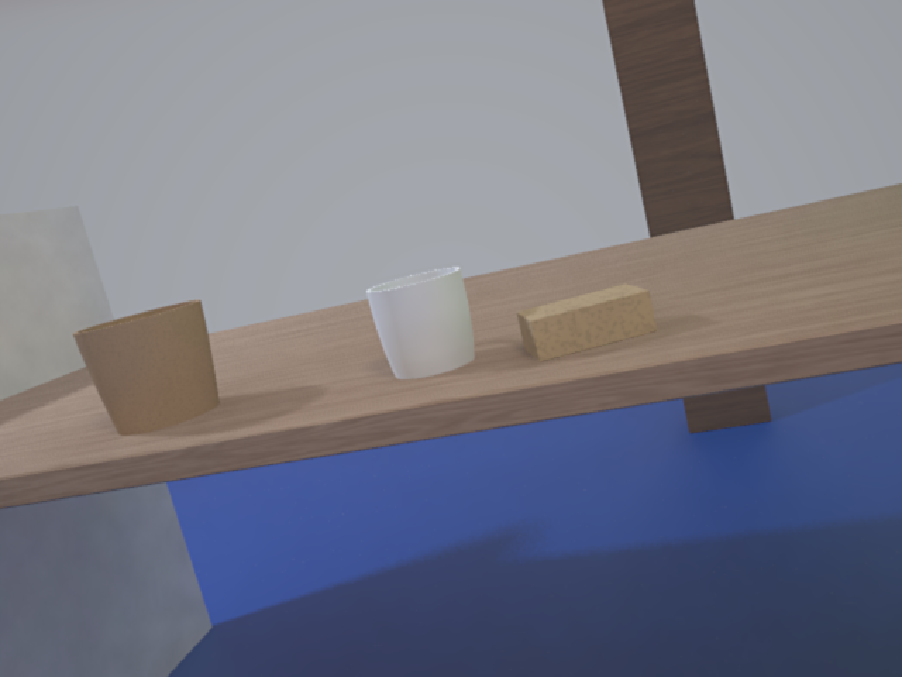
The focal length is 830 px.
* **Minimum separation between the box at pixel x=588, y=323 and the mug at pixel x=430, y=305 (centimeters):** 4.5
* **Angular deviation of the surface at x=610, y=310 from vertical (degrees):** 0
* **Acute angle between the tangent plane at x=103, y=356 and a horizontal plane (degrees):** 85
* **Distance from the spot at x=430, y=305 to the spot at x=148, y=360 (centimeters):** 27.9
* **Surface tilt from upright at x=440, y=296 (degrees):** 1
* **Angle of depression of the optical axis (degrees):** 10
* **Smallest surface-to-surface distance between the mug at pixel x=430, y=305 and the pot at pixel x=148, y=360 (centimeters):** 18.3
